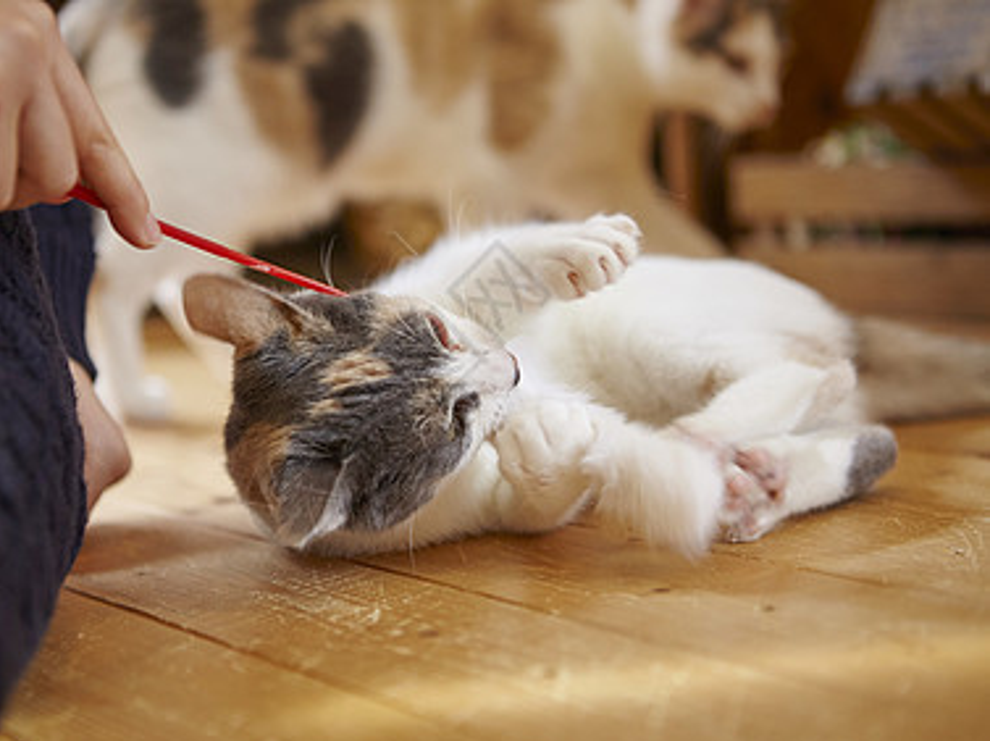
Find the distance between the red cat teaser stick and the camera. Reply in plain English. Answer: Its depth is about 0.689 meters.
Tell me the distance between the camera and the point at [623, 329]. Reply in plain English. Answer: Estimated at 0.799 meters.
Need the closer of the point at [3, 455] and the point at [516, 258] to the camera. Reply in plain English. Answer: The point at [3, 455] is in front.
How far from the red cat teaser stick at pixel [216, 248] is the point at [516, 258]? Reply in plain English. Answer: Around 0.146 meters, point to point.
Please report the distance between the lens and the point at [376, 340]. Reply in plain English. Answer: Around 0.709 meters.
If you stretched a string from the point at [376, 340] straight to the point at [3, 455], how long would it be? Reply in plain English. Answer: About 0.192 meters apart.
